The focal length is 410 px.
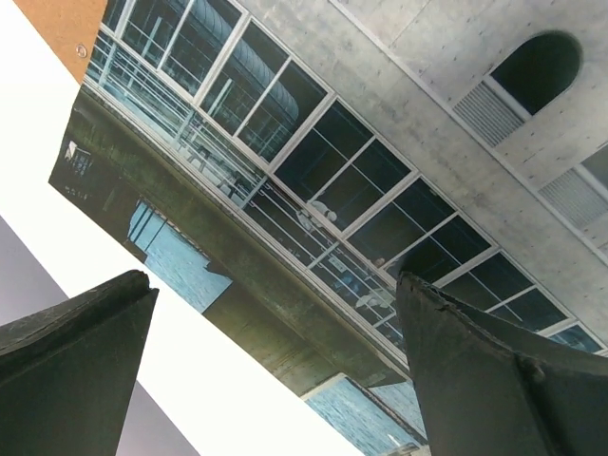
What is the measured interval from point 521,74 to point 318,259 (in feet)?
0.30

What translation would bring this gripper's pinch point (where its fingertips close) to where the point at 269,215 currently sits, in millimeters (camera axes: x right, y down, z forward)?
(-2, -24, 14)

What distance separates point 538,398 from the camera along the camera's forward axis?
0.07 metres

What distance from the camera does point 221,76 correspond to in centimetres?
14.1

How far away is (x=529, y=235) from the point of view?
13.2 centimetres

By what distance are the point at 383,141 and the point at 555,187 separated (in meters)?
0.05

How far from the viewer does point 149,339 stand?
238 millimetres

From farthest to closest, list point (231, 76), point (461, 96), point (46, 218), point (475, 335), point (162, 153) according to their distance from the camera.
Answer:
point (46, 218), point (162, 153), point (231, 76), point (461, 96), point (475, 335)

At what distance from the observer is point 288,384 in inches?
8.33

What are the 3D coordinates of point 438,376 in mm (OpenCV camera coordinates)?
(35, 38, 107)

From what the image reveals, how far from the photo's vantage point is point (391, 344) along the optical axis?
17.3 centimetres

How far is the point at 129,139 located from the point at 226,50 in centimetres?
6.2

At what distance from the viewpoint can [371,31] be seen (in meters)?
0.12

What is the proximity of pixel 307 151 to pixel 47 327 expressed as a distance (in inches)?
3.71

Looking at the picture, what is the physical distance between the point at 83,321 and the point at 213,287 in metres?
0.10

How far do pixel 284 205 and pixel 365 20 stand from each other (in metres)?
0.07

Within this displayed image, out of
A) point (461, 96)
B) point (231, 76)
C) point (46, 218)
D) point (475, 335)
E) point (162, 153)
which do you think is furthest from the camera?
point (46, 218)

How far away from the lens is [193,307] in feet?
0.69

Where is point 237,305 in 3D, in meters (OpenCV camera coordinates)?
(-0.032, 0.037, 0.195)

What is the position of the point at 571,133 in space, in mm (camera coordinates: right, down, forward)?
(73, -26, 114)

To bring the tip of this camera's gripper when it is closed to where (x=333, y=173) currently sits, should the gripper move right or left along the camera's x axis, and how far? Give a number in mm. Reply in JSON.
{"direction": "right", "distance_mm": 22}

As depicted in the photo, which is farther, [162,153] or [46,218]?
[46,218]

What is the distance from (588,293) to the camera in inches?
5.28

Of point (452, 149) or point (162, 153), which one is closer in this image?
point (452, 149)

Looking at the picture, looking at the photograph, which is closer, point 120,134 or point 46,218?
point 120,134

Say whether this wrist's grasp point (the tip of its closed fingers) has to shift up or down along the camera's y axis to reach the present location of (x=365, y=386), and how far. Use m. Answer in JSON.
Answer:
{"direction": "down", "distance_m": 0.055}

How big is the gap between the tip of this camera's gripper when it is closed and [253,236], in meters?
0.03
